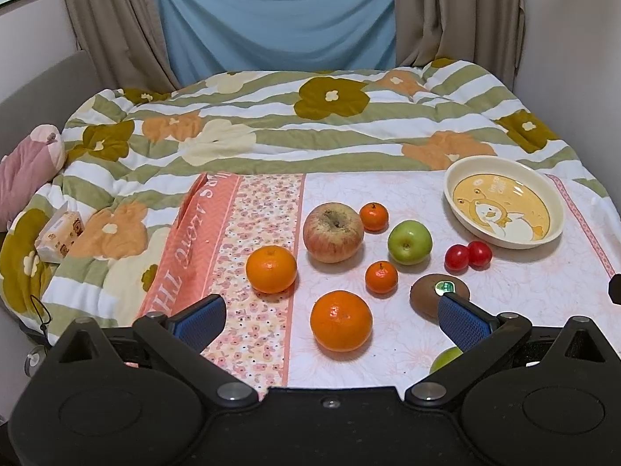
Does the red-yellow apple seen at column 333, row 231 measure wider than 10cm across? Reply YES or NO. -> NO
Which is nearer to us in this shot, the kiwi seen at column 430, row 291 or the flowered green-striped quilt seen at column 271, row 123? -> the kiwi
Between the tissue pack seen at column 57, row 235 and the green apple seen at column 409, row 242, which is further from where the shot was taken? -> the tissue pack
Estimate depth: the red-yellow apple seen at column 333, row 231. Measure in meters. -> 0.368m
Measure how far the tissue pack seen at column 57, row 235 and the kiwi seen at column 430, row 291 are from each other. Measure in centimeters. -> 83.1cm
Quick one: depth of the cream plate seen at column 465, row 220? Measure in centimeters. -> 39.9cm
